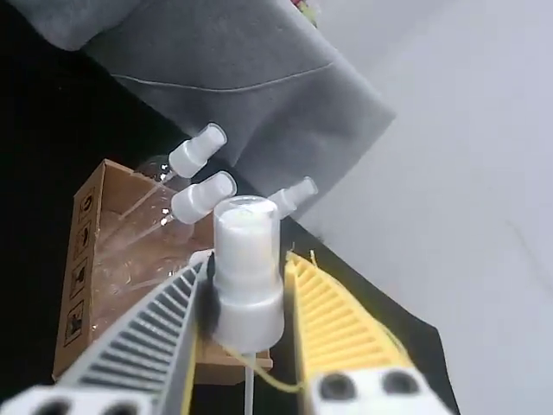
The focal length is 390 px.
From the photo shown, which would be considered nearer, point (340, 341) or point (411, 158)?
point (340, 341)

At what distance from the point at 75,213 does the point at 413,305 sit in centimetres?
81.4

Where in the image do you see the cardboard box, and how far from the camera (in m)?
(79, 269), 0.271 m

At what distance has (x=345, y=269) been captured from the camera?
0.652 m

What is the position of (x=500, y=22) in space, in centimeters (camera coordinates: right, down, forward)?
(61.9, -47.6, 104.4)

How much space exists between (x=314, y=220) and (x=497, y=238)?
0.488 meters

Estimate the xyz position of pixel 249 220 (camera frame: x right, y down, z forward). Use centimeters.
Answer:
(-0.6, 0.5, 11.9)

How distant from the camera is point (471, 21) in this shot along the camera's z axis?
1106 millimetres

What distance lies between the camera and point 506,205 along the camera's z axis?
0.870 metres

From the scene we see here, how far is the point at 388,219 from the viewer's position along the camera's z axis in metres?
1.039

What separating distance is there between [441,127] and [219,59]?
2.668 feet

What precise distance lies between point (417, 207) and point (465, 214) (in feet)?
0.376

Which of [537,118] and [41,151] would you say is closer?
[41,151]

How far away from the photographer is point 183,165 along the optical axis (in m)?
0.279

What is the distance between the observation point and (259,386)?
1.226 feet

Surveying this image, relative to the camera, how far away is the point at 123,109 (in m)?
0.454

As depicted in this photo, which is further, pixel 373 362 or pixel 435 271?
pixel 435 271

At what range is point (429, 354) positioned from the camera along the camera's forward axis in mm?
718
